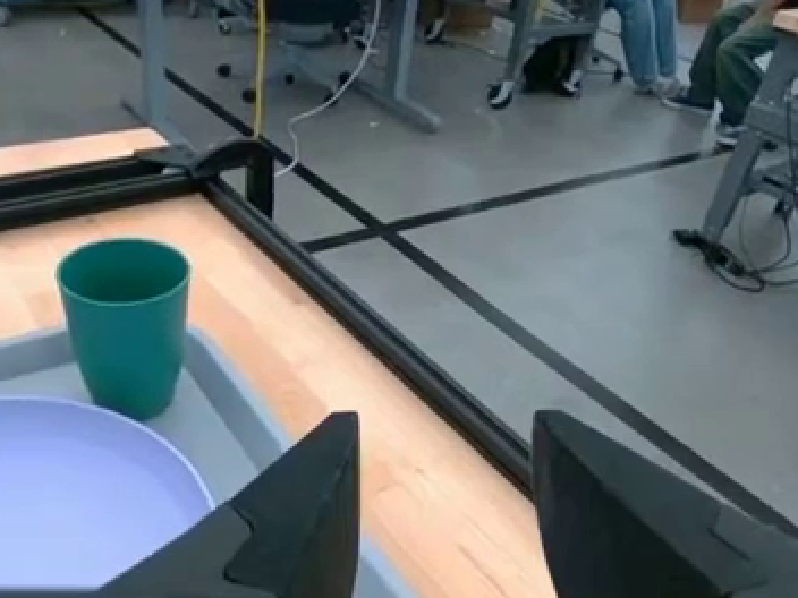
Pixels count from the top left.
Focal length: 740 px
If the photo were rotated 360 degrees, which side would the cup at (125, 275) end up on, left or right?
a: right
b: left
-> b
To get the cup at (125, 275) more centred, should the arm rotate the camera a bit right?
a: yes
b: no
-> b
